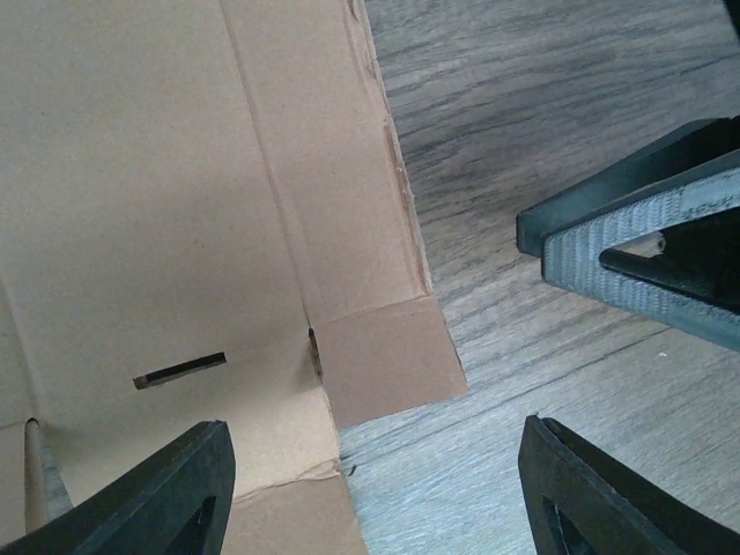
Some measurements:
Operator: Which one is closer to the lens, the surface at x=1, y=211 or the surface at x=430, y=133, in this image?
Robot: The surface at x=1, y=211
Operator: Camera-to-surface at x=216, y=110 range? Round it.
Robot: 16 cm
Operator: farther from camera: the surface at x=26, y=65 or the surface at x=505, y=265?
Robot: The surface at x=505, y=265
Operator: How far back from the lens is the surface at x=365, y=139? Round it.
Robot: 17 cm
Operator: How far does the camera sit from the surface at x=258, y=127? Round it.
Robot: 16 cm
